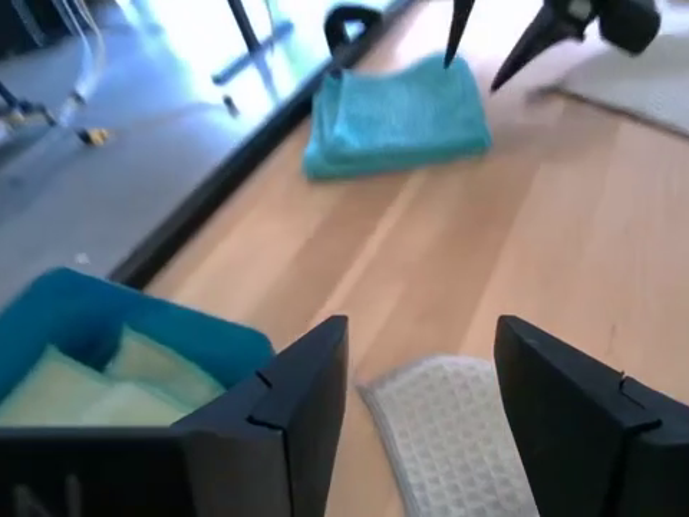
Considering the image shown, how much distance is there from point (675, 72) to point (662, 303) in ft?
0.809

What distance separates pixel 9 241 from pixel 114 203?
481mm

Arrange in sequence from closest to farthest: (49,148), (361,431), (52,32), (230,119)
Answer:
(361,431), (230,119), (49,148), (52,32)

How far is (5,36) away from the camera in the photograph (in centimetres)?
346.1

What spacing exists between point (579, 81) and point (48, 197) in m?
2.543

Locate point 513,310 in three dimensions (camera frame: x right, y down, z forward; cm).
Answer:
(10.0, 3.1, 26.6)

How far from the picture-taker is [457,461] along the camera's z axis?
214mm

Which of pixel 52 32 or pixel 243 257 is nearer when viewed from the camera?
pixel 243 257

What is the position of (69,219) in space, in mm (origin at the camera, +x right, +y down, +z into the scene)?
(-1216, -175, 2154)

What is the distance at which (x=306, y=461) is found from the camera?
0.076 metres

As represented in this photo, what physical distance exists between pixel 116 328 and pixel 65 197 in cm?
233.9

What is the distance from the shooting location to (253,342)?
0.745 feet

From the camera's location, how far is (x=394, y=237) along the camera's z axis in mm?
334

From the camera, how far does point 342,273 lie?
0.323 meters

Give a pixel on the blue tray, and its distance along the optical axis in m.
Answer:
[132,310], 0.279 m

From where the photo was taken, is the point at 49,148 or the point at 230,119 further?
the point at 49,148

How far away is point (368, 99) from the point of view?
449 mm

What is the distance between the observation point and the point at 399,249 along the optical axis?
1.065 ft
